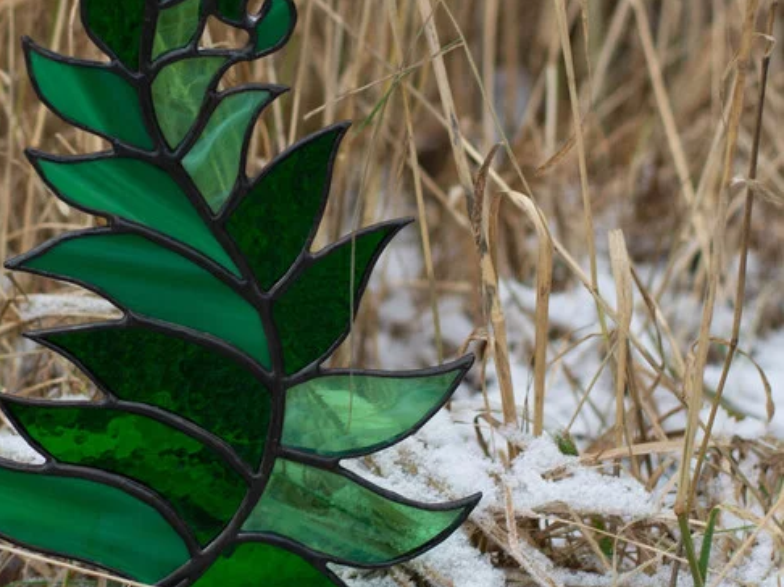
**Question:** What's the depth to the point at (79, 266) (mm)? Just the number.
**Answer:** 780

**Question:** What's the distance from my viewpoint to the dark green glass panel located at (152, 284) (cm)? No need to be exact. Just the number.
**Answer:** 79

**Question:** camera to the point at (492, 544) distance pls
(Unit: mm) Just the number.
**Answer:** 832

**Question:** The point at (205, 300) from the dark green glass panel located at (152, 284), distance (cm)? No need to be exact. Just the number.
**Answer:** 2

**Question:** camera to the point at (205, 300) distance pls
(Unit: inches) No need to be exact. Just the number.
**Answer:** 31

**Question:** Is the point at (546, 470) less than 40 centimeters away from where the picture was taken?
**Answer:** no

